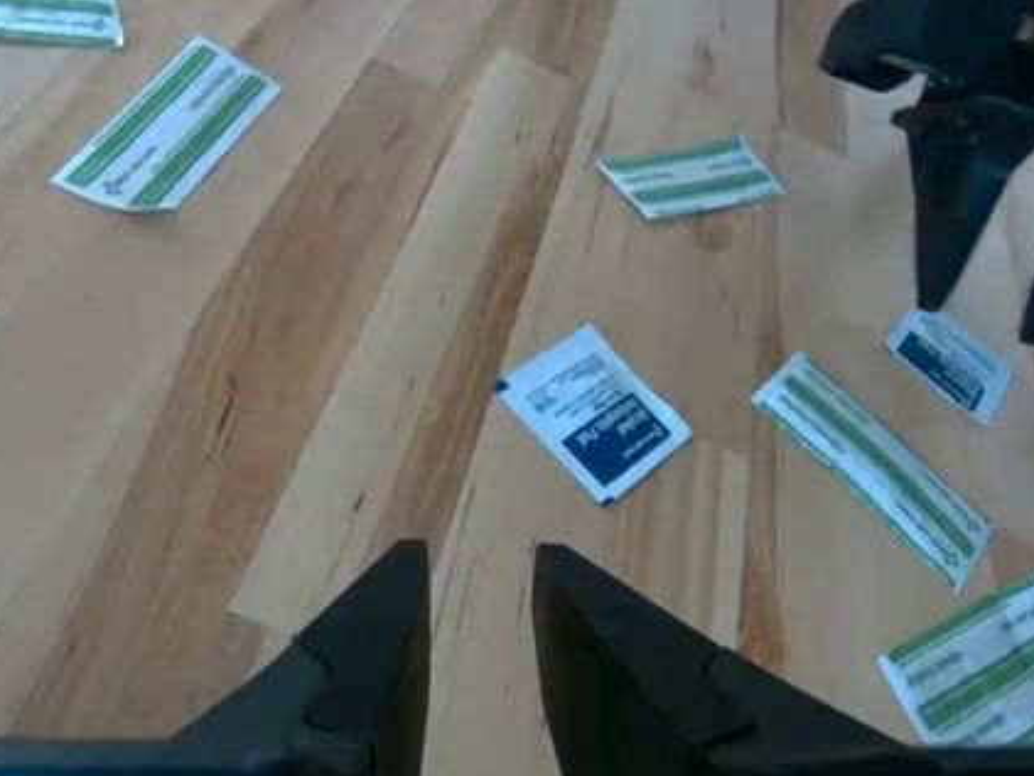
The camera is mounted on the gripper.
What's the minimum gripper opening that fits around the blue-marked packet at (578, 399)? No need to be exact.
0.05 m.
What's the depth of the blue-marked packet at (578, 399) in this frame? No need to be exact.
0.25 m.
